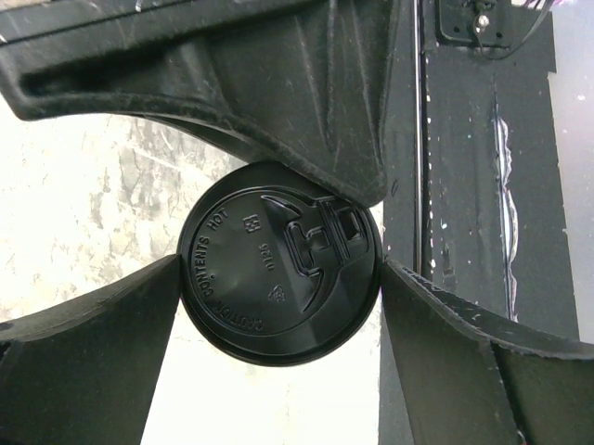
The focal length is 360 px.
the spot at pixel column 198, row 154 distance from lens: 28.2 centimeters.
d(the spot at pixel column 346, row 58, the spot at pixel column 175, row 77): 5.1 centimeters.
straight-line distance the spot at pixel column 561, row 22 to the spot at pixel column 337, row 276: 37.4 centimeters.
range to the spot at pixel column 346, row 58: 10.6 centimeters.
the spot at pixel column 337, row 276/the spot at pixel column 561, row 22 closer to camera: The spot at pixel column 337, row 276.
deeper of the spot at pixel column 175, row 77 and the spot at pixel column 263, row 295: The spot at pixel column 263, row 295.
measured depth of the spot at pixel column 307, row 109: 10.7 centimeters.
